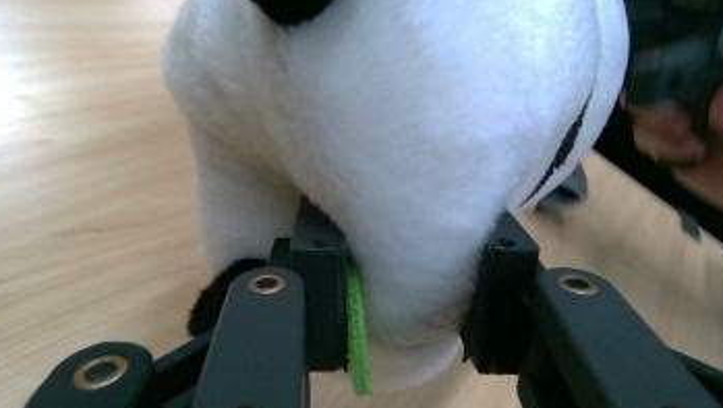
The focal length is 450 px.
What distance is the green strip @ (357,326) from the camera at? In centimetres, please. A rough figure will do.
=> 9 centimetres
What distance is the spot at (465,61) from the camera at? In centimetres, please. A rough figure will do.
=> 9 centimetres
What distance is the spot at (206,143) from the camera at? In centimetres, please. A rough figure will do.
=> 11 centimetres
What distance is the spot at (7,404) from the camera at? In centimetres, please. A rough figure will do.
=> 14 centimetres
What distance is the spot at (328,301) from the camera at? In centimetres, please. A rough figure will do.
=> 8 centimetres
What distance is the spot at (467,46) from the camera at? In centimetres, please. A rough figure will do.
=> 9 centimetres
